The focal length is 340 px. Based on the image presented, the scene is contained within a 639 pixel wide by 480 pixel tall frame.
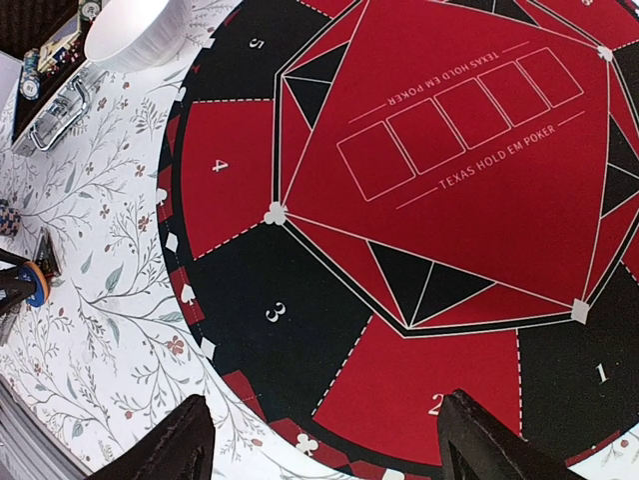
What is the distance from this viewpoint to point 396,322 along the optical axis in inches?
7.55

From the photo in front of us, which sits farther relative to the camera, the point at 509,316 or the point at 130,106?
the point at 130,106

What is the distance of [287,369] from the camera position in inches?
8.02

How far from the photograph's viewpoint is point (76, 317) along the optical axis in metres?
0.266

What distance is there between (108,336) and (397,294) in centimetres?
24.4

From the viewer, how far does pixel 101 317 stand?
0.838 ft

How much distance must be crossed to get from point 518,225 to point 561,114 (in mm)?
89

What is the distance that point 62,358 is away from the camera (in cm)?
26.6

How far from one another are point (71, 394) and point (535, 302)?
0.408 m

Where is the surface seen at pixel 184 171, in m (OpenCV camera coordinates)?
(-0.108, -0.052, 0.250)

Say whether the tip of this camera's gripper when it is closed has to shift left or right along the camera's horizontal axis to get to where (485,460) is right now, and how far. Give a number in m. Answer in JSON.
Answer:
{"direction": "right", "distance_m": 0.038}

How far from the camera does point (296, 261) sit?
0.214 meters

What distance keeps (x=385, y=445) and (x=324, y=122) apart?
21.4cm

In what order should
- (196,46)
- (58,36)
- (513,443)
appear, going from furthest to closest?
(58,36), (196,46), (513,443)

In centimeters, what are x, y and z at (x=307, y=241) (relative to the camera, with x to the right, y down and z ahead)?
(-0.9, 0.2, 21.4)

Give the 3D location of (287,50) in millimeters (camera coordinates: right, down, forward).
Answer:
(-27, -151, 245)

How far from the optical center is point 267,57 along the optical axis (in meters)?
0.249

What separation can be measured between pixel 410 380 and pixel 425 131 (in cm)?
15.4

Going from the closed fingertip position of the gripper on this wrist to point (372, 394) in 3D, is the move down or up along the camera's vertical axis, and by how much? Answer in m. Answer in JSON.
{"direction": "down", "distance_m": 0.041}

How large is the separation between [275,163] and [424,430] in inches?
7.81

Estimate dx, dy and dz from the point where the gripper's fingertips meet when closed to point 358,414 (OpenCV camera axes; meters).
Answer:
(0.022, 0.055, 0.094)

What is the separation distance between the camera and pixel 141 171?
267 mm

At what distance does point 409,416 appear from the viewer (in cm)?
17.9

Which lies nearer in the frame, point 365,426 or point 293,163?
point 365,426

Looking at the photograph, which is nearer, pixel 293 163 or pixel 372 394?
pixel 372 394

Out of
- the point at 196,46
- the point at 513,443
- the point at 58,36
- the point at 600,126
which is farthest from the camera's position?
the point at 58,36

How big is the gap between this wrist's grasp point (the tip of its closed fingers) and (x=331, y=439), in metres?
0.120
